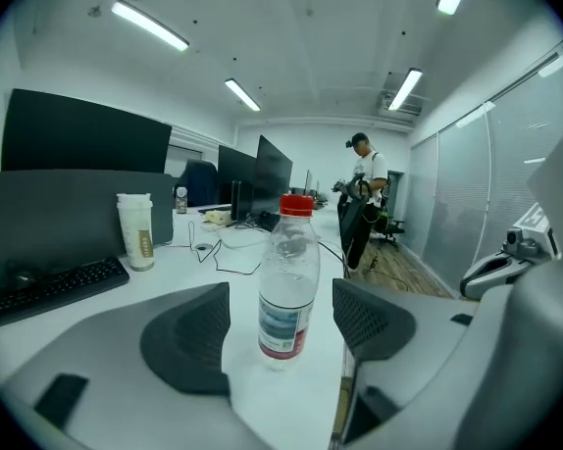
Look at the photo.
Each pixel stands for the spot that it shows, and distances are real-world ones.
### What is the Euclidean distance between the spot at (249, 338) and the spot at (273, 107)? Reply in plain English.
That's roughly 477.6 cm.

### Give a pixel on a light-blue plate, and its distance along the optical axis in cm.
I can't answer that: there isn't a light-blue plate in the photo.

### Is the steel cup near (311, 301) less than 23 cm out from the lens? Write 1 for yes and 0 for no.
I can't find the steel cup in this picture.

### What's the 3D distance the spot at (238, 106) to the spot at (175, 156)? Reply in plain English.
Roughly 218.2 cm in a straight line.

